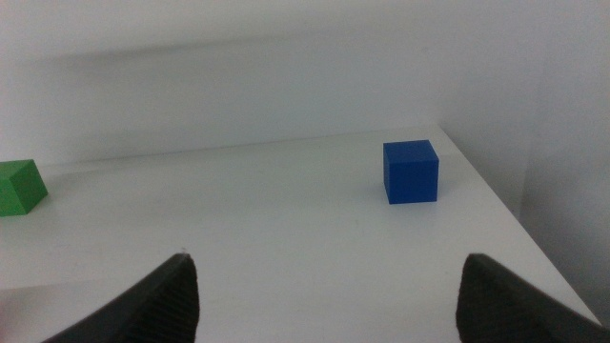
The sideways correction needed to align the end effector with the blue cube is 10.3 centimetres right.
